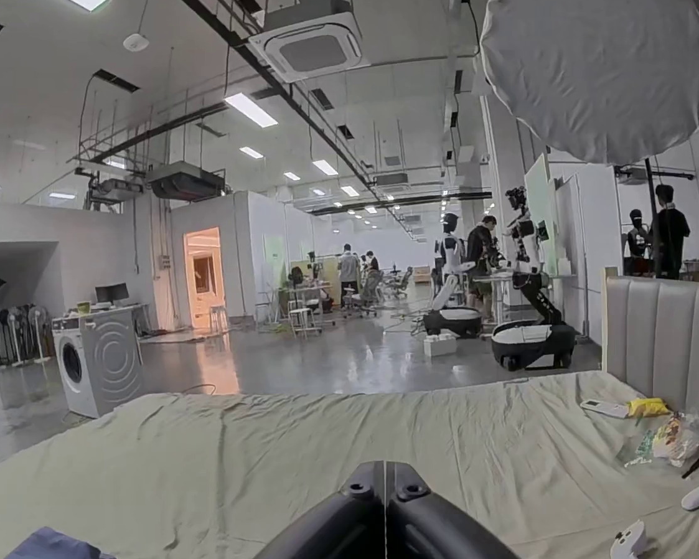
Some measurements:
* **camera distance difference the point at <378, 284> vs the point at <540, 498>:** 667 centimetres
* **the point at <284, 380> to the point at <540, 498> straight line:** 305 centimetres
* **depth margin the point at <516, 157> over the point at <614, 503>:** 523 centimetres
